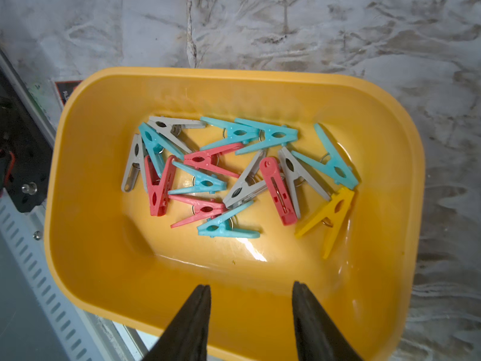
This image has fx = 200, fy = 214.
Which side of the shallow yellow plastic storage box at pixel 99,256 would you tap to send it toward the middle of the picture, left or right?
Left

Of left or right, which half of the picture lacks the part of the shallow yellow plastic storage box at pixel 99,256?
Right

